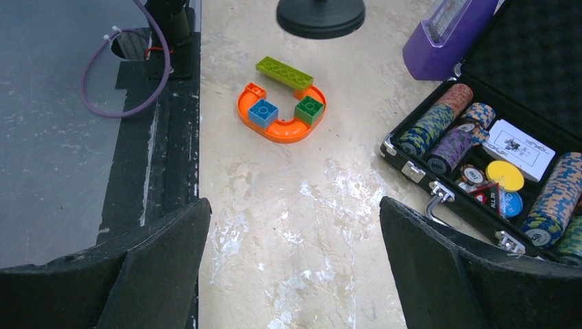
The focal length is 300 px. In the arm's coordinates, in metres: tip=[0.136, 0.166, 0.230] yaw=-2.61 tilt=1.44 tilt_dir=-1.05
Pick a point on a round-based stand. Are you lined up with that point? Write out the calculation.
Round-based stand: at (311, 18)
Spot straight below the gripper: (279, 309)
Offset right in the image: about 0.024 m
Offset up in the image: about 0.268 m
Image right, in the arm's axes = (cos(yaw), sin(yaw)) = (cos(-2.61), sin(-2.61)) = (-0.862, -0.507)
Image up, in the arm's axes = (-sin(yaw), cos(yaw)) = (0.507, -0.862)
Move = offset right * image right + offset up * image up = 0.024 * (-0.862, -0.507) + 0.268 * (0.507, -0.862) = (0.115, -0.243) m
Target = tip + move = (0.136, 0.166) + (0.115, -0.243) = (0.251, -0.077) m
Length of the move = sqrt(0.115^2 + (-0.243)^2) = 0.269 m
Lined up (within 0.02 m)? 0.269 >= 0.02, so no
